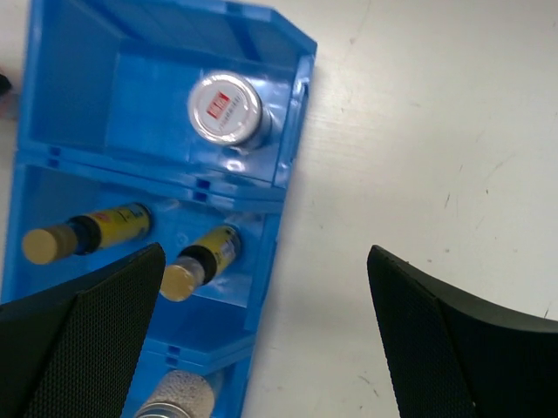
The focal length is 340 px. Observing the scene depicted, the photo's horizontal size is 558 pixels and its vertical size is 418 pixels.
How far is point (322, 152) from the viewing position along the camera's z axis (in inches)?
15.03

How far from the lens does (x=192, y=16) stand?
286 millimetres

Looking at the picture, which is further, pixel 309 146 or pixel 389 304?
pixel 309 146

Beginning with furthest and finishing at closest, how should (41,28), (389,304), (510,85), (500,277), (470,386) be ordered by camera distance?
(500,277) → (510,85) → (41,28) → (389,304) → (470,386)

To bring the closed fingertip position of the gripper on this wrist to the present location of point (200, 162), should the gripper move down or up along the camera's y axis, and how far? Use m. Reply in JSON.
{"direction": "up", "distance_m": 0.076}

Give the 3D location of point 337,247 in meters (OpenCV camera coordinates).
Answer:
(0.067, 0.039, 0.392)

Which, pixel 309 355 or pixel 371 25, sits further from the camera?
pixel 309 355

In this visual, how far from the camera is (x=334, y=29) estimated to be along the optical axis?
14.38 inches

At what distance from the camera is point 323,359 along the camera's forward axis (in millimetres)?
409

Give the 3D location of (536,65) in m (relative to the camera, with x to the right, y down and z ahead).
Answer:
(0.268, -0.155, 0.351)

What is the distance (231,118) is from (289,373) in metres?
0.31

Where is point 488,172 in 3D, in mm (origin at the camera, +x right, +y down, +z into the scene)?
(228, -45, 368)

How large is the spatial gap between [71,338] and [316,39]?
1.220ft

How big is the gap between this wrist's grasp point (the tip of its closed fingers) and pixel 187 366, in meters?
0.21

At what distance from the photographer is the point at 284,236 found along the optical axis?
1.300ft

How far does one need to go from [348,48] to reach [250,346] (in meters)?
0.33

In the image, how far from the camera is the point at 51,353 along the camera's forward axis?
0.08 meters

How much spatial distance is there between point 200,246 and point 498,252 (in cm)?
32.3

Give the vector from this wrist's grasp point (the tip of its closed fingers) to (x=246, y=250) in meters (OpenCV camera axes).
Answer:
(-0.032, 0.026, 0.249)

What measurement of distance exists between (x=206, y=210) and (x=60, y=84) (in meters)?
0.19

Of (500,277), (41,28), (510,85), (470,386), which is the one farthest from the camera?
(500,277)

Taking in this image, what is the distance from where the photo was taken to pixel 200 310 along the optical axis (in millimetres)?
376

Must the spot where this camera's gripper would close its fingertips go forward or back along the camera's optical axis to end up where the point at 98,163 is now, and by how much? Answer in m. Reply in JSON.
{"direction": "forward", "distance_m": 0.144}

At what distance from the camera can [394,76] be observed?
0.36 meters

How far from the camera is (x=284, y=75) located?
372 millimetres

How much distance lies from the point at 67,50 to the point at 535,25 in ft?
1.55

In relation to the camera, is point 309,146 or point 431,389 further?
point 309,146
